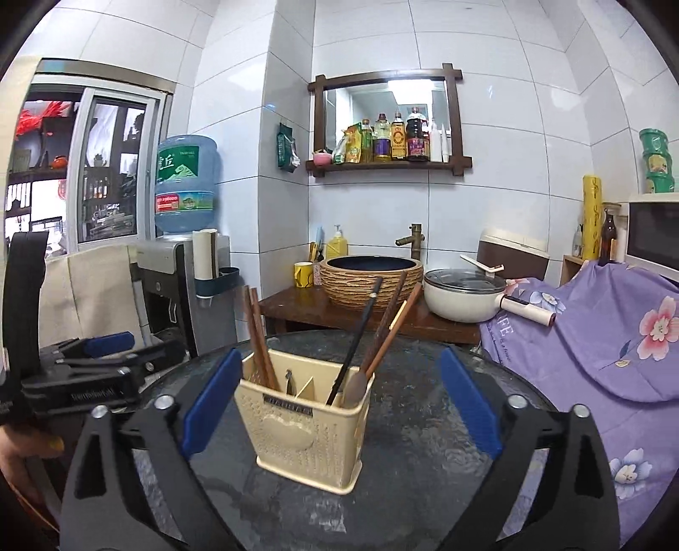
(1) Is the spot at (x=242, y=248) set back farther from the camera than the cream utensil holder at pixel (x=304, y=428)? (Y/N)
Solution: Y
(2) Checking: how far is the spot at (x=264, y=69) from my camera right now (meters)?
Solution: I'd say 0.813 m.
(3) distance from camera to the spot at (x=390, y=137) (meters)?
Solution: Around 1.017 m.
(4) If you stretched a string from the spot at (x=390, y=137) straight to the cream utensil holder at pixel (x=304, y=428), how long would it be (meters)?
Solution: Straight line: 1.121 m.
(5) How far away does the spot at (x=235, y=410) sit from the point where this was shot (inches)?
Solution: I'd estimate 15.1 in.
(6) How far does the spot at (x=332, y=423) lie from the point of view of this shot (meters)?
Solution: Approximately 0.203 m.
